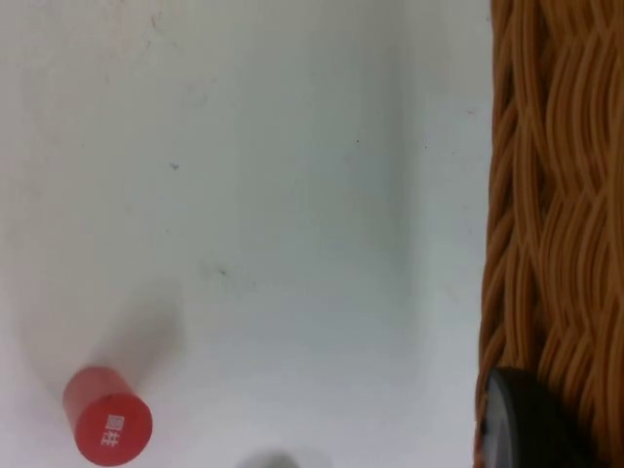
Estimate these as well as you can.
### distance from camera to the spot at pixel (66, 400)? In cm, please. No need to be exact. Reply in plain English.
The spot at pixel (66, 400) is at a depth of 27cm.

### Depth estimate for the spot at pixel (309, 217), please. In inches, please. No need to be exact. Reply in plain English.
The camera sees the spot at pixel (309, 217) at a depth of 13in.

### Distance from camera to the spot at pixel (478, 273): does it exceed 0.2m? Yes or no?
yes

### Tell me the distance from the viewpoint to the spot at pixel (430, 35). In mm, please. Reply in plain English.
Seen from the camera, the spot at pixel (430, 35) lies at a depth of 382mm.

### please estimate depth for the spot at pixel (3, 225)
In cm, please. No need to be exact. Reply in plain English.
The depth of the spot at pixel (3, 225) is 27cm.

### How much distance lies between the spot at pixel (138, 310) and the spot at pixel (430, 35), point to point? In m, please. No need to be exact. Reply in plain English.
Taking depth into account, the spot at pixel (138, 310) and the spot at pixel (430, 35) are 0.25m apart.

